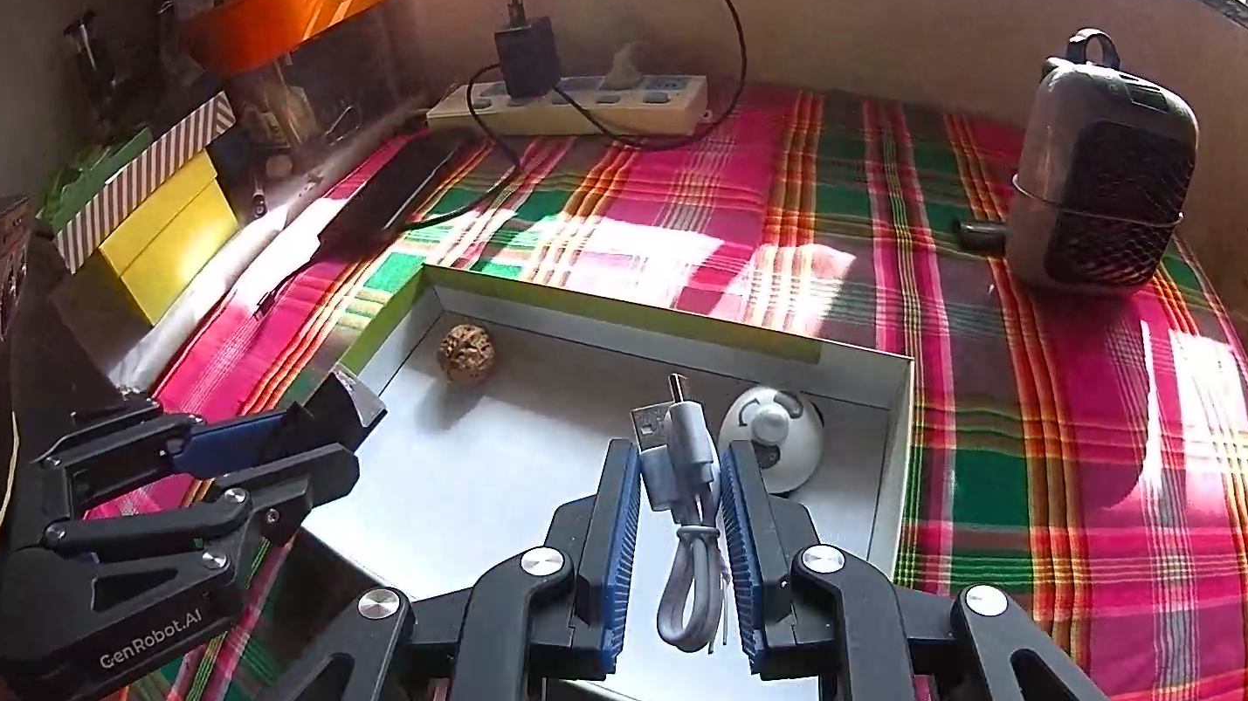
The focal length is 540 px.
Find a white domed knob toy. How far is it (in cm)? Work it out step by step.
Location: (782, 424)
Endpoints: (736, 400), (816, 468)
Size in pixels = √((816 - 736)² + (468 - 400)²) = 105 px
Real size ≈ 4.1 cm
Distance from the camera = focal length · real size / size in pixels = 540 · 4.1 / 105 = 21.1 cm
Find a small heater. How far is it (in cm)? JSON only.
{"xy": [1106, 161], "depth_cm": 19.4}
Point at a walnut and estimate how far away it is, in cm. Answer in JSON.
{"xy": [466, 353], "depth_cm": 23.4}
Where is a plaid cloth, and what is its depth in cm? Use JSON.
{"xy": [1097, 463], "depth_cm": 18.7}
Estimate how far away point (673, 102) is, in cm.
39.8
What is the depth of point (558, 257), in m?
0.306
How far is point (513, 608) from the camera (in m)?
0.067
